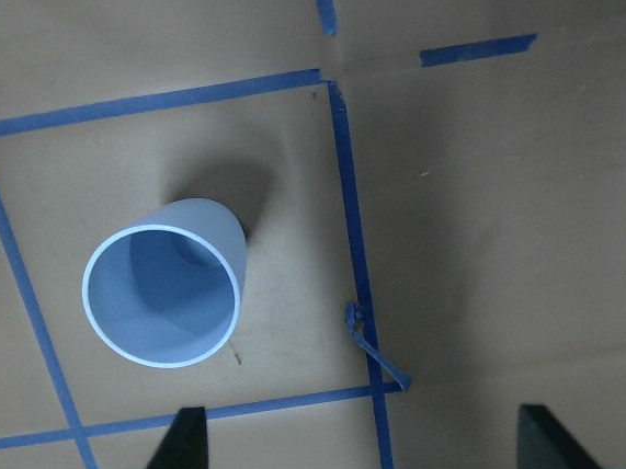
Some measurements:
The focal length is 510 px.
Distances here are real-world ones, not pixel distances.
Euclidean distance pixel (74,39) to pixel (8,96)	5.8 cm
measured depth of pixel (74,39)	31.3 cm
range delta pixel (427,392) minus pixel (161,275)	6.2 cm
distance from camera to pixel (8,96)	32.4 cm
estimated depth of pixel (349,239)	35.6 cm
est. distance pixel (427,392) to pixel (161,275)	22.1 cm
